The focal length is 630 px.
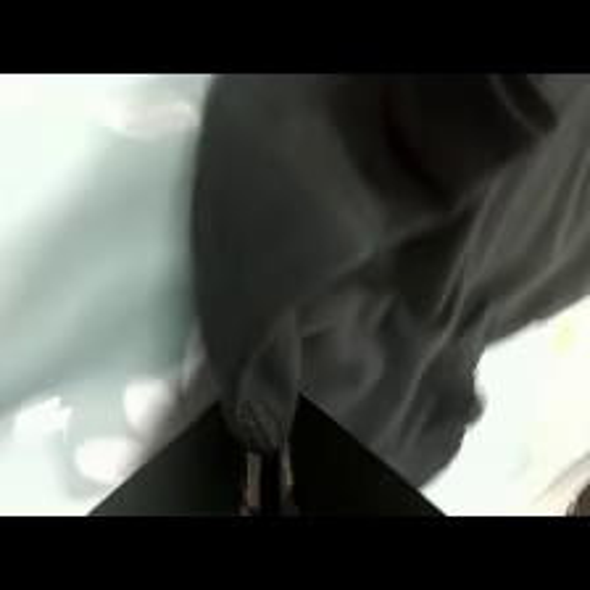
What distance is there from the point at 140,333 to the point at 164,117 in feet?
0.18

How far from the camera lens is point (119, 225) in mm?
148

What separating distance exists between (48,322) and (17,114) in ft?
0.15

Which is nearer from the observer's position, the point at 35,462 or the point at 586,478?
the point at 35,462

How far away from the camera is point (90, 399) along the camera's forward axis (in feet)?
0.53

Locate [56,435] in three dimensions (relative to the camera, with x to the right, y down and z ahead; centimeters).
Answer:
(-5.5, 3.3, 15.8)

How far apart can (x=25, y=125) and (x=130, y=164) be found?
26mm

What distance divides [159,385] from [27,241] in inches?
2.33

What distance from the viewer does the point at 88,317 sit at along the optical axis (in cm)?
15.2

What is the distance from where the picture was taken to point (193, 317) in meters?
0.18

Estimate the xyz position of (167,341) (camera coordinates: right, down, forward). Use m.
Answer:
(-0.029, 0.010, 0.173)

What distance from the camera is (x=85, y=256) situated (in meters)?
0.14

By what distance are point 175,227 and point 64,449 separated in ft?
0.21

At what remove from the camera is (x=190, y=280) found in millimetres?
171

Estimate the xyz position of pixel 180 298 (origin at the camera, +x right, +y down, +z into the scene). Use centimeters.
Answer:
(-2.5, -0.2, 17.1)

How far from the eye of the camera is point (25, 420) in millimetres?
150

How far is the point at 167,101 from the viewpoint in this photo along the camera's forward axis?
0.15 meters

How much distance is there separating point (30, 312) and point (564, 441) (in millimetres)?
475

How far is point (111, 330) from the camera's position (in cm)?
15.8

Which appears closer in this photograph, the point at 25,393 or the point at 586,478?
the point at 25,393
